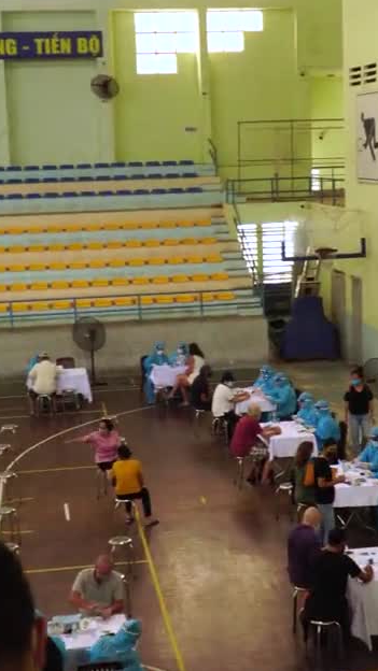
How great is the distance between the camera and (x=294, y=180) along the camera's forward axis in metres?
31.8

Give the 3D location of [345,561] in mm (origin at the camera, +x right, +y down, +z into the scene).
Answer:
(1445, 2098, 9762)

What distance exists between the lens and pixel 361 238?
22902 millimetres

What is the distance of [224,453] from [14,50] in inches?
705

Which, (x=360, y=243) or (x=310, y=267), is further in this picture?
(x=310, y=267)

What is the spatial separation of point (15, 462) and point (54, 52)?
17.5 metres

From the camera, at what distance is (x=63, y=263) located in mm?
27157

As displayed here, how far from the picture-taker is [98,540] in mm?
13313

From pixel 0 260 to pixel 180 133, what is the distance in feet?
25.6

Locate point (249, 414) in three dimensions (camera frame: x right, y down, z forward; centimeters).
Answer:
(89, 116, 1561)

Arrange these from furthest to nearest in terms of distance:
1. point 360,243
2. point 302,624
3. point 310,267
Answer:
point 310,267 → point 360,243 → point 302,624

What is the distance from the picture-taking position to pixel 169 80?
31898mm

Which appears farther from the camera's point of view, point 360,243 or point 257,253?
point 257,253

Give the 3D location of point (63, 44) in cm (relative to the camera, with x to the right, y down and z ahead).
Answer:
(-364, -842, 3107)

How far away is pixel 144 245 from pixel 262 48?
8.24 metres

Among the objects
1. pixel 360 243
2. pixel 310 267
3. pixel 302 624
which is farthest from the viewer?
pixel 310 267

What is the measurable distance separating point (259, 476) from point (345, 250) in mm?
9184

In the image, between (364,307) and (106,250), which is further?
(106,250)

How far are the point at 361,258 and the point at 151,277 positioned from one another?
230 inches

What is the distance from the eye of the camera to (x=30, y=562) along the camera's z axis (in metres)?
12.6

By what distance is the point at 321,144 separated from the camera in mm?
34695

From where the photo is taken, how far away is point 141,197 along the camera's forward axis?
97.3 ft

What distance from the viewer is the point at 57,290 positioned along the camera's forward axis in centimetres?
2607
